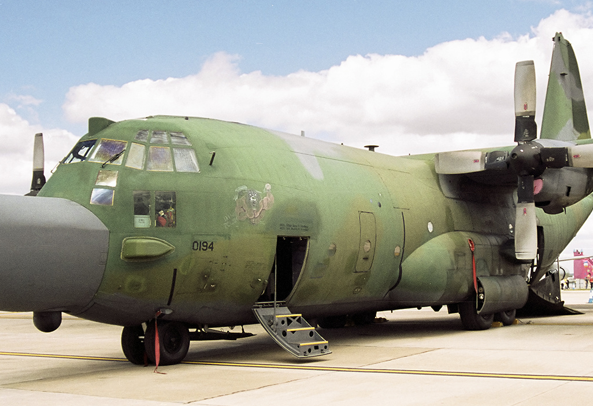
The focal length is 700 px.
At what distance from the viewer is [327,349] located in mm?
12297

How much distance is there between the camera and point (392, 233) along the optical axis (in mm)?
14615

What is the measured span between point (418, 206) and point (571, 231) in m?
8.71

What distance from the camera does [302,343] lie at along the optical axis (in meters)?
11.9

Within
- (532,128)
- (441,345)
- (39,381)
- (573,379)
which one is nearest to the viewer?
(573,379)

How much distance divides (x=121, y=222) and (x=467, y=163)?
9095 millimetres

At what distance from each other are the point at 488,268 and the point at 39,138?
1440 centimetres

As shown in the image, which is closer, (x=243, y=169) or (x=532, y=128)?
(x=243, y=169)

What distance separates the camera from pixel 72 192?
10.8 meters

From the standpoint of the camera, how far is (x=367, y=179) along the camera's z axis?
48.3 ft

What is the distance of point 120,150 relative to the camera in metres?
11.1

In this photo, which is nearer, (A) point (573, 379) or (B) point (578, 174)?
(A) point (573, 379)

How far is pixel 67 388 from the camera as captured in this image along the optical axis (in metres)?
9.61

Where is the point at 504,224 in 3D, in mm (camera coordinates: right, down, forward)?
(5715, 589, 18836)

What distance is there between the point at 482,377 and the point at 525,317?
47.2 feet

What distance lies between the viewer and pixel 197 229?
11069 mm

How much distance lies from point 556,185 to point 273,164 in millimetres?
7622

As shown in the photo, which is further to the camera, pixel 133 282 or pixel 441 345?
pixel 441 345

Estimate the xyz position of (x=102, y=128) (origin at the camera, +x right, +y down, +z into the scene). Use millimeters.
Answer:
(-3127, -1201, 11667)

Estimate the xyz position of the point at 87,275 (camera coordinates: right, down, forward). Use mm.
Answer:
(-2951, 1027, 10157)

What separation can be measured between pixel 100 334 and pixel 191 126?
1000 centimetres

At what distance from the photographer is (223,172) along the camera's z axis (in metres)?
11.6

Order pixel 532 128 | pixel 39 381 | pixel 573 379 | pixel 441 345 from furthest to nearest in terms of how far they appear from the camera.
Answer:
pixel 532 128
pixel 441 345
pixel 39 381
pixel 573 379
